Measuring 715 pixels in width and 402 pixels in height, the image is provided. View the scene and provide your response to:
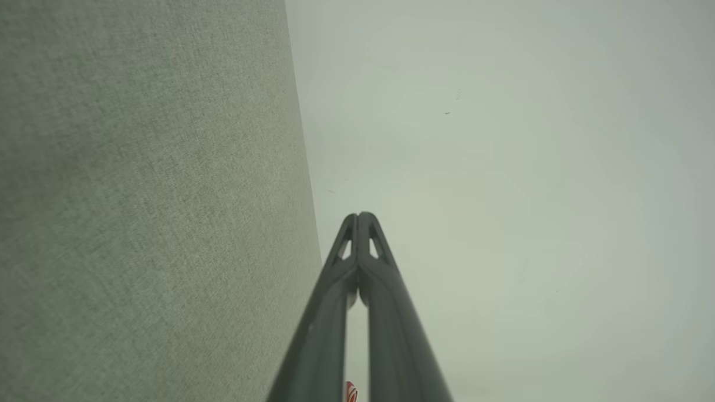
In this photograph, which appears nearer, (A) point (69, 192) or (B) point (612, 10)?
(A) point (69, 192)

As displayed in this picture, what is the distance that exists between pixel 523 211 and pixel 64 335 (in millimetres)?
596

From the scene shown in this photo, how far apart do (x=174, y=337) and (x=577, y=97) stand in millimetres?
599

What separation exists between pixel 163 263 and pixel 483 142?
0.481m

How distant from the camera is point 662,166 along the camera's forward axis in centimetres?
47.2

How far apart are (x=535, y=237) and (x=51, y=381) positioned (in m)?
0.635

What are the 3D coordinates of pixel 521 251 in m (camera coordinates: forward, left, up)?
(0.547, -0.320, -0.098)

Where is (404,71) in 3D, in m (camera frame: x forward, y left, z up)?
(0.461, -0.075, 0.207)

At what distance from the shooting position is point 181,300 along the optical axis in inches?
7.18

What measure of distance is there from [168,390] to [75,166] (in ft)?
0.482

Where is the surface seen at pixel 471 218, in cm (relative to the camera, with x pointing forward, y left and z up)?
(54.0, -21.7, -3.2)

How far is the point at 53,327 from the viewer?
0.112 m

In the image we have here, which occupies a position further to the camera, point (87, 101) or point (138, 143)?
point (138, 143)

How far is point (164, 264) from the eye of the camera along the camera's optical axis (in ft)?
0.557

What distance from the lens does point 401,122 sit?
1.604 ft

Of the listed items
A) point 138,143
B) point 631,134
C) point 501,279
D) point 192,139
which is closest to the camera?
point 138,143

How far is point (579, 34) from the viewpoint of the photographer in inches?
16.50

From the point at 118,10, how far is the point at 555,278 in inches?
28.34

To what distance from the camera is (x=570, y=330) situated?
0.611 m

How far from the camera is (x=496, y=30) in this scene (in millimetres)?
427

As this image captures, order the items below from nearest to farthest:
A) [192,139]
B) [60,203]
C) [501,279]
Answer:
1. [60,203]
2. [192,139]
3. [501,279]

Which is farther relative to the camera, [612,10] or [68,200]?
[612,10]

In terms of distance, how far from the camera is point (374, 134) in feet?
1.646
